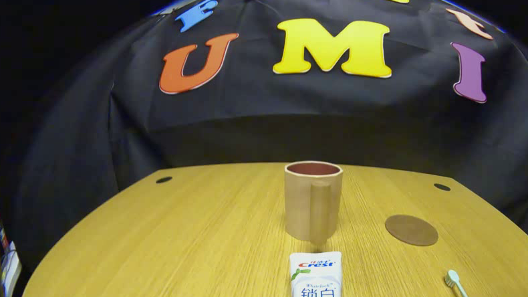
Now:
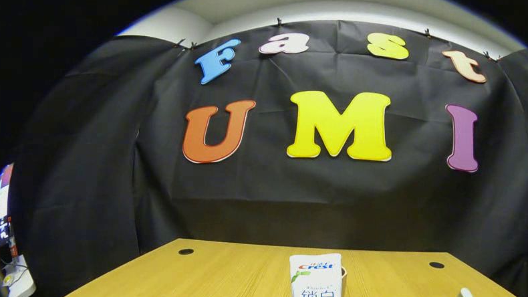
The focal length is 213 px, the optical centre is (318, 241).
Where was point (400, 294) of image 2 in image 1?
[406, 210]
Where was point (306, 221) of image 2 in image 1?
[295, 135]
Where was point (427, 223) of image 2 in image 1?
[431, 145]
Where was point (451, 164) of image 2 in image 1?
[458, 90]
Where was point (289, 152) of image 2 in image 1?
[275, 69]
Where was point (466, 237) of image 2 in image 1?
[474, 163]
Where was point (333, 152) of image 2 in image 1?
[326, 67]
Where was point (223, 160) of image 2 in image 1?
[202, 85]
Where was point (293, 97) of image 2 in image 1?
[281, 25]
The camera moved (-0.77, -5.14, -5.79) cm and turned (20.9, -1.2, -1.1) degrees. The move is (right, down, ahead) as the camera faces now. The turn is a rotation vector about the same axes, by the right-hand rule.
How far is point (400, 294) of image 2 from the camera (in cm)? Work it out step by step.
In image 1: (406, 210)
Lens distortion: too large to triangulate
Depth ~ 39.9 cm
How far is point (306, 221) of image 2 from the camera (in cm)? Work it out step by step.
In image 1: (295, 135)
Lens distortion: too large to triangulate
Depth ~ 67.9 cm
